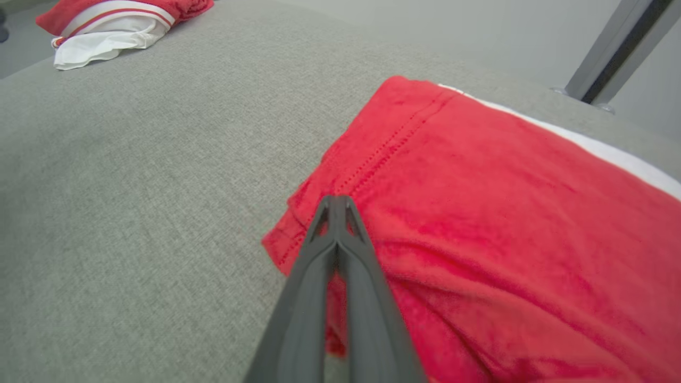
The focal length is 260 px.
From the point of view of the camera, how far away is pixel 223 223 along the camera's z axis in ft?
0.45

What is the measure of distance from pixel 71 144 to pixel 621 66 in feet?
2.27

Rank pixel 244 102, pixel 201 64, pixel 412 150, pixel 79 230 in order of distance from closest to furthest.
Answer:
pixel 412 150 < pixel 79 230 < pixel 244 102 < pixel 201 64

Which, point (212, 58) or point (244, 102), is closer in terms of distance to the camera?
point (244, 102)

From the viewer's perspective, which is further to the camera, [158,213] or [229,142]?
[229,142]

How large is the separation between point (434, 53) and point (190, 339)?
0.33m

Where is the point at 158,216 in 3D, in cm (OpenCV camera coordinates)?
(-10.0, 1.6, 14.2)

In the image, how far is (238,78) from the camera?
0.765 feet

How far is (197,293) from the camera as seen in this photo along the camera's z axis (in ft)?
0.38

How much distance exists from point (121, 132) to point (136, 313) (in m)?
0.14

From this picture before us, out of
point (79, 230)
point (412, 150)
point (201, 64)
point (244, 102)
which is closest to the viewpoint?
point (412, 150)

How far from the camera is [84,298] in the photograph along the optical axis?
0.390 feet

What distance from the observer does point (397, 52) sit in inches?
11.06

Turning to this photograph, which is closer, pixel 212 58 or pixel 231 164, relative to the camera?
pixel 231 164

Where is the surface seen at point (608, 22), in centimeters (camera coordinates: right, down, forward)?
(40.4, -24.8, 36.4)

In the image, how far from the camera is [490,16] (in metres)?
0.46

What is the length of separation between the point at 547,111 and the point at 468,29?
0.38 meters

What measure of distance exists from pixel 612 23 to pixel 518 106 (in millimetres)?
348

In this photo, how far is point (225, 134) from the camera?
0.599ft

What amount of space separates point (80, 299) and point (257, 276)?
87mm

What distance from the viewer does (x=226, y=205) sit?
0.475ft

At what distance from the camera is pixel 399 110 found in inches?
5.09

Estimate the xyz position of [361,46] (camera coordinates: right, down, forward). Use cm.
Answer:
(2.5, -15.7, 28.8)
